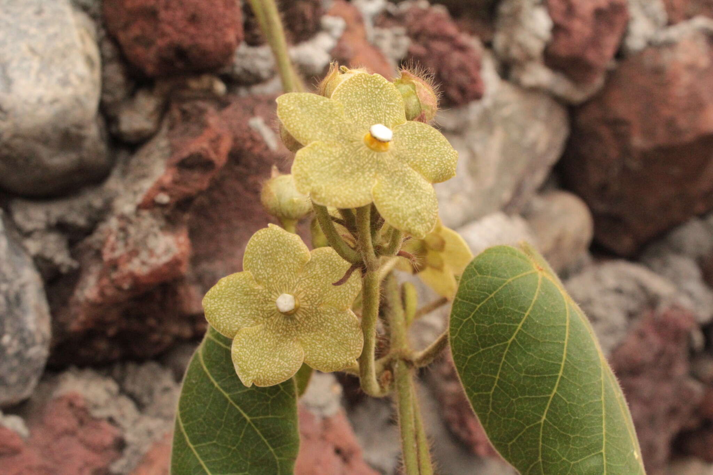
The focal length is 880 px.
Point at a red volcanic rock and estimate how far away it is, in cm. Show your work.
Pixel: (458, 409)
Opposite edges: (434, 362), (483, 456)
Size in pixels = √((483 − 434)² + (456 − 362)²) = 106 px
Real size ≈ 3.9 cm
Distance = focal length × real size / size in pixels = 880 × 3.9 / 106 = 32.4 cm
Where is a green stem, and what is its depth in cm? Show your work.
Pixel: (370, 334)
Opposite edges: (370, 270), (370, 394)
Size in pixels = 394 − 270 = 124 px
Real size ≈ 2.3 cm
Distance = focal length × real size / size in pixels = 880 × 2.3 / 124 = 16.3 cm
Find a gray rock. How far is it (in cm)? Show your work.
Pixel: (500, 149)
Opposite edges: (453, 226), (535, 92)
Size in pixels = √((535 − 453)² + (226 − 92)²) = 157 px
Real size ≈ 6.4 cm
Distance = focal length × real size / size in pixels = 880 × 6.4 / 157 = 35.9 cm
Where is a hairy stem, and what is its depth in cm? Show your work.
Pixel: (334, 236)
Opposite edges: (312, 203), (353, 263)
Size in pixels = √((353 − 312)² + (263 − 203)²) = 73 px
Real size ≈ 1.2 cm
Distance = focal length × real size / size in pixels = 880 × 1.2 / 73 = 14.5 cm
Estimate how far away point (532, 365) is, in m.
0.169
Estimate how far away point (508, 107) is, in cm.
35.5
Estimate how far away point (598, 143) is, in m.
0.392
